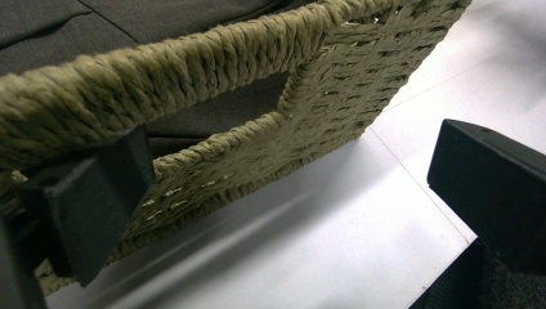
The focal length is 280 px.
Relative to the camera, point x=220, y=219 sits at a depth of 15.4 cm.
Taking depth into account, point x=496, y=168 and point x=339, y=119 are 8.6 cm apart.
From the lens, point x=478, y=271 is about 17.0 cm away.
